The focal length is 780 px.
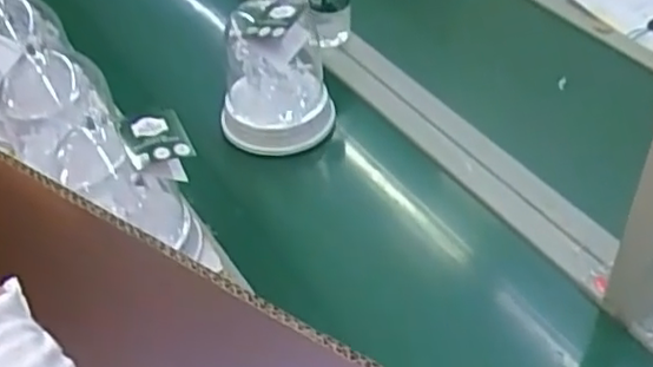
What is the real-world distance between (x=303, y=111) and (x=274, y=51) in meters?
0.118

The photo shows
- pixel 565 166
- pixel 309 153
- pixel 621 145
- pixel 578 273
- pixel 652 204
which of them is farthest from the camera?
pixel 565 166

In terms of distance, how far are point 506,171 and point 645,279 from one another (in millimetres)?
241

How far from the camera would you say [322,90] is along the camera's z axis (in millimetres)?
1069

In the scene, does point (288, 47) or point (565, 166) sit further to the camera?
point (565, 166)

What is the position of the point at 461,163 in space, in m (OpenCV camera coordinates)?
(0.172, -0.026, 0.995)

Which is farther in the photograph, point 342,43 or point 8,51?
point 342,43

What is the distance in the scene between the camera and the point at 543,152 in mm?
1541

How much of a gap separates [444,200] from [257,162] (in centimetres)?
26.4

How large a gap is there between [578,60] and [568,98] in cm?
11.1

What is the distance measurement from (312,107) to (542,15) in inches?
20.13

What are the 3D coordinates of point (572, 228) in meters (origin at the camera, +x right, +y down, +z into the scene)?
(0.295, 0.054, 0.935)

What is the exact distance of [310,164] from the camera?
3.434ft

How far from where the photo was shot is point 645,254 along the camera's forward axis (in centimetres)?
76.3

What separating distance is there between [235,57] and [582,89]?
63.1cm

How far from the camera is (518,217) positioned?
0.973 metres

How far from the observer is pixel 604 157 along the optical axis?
1.429 m

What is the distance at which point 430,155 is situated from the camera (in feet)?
3.331

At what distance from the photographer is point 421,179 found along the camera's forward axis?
1.057m

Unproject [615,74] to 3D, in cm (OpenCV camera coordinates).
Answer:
(47.0, -17.6, 126.4)

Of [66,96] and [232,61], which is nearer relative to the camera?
[66,96]

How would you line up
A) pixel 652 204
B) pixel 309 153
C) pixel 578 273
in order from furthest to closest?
pixel 309 153 → pixel 578 273 → pixel 652 204

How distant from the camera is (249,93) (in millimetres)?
1078
